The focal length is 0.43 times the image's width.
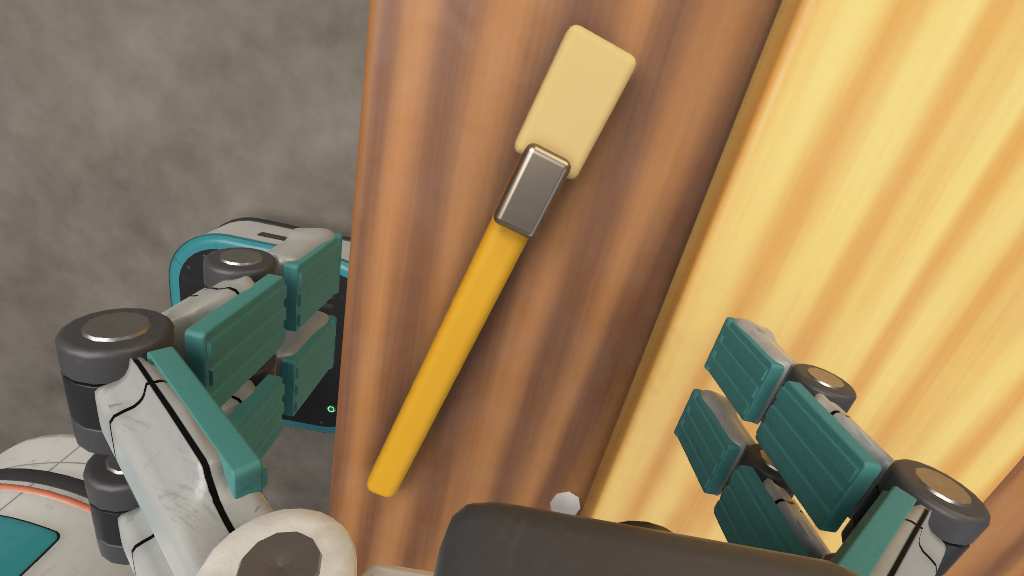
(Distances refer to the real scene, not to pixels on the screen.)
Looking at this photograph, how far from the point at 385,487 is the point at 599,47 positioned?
34.0cm

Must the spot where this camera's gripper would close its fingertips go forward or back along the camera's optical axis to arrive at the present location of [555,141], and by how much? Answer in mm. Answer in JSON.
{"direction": "forward", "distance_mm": 98}

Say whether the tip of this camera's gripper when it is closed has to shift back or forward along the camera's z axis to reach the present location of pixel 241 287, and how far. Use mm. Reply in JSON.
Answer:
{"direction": "back", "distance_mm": 54}

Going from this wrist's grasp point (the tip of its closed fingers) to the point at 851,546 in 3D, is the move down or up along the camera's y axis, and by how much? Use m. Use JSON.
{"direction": "down", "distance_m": 0.021}

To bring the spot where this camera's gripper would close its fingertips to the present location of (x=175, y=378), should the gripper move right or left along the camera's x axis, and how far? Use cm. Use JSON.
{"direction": "left", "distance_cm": 5.4}

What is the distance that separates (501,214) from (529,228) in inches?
0.70

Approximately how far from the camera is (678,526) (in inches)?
14.02

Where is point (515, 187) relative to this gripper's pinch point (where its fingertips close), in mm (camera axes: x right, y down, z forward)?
(-2, -73, 103)

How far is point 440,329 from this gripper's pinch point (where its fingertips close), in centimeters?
16.8

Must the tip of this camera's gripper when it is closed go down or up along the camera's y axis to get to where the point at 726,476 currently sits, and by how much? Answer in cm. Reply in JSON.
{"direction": "down", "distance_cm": 3.8}

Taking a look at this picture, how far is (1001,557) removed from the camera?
0.40 meters

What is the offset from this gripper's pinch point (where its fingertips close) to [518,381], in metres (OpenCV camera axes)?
(0.001, 0.053, 0.192)

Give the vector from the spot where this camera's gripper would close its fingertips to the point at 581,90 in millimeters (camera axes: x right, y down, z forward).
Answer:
(33, -120, 88)

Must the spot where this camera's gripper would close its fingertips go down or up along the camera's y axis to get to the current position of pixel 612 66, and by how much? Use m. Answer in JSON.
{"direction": "up", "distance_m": 0.130}

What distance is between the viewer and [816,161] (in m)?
0.24

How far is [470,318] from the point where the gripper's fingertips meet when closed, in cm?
15.3

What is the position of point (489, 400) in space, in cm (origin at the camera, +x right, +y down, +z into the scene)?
(-1.7, 8.6, 34.9)

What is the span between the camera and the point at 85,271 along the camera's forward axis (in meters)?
1.17

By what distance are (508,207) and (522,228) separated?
0.048 feet

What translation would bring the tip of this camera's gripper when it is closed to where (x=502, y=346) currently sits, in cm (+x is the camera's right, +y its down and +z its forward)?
(-1.0, 2.5, 18.1)
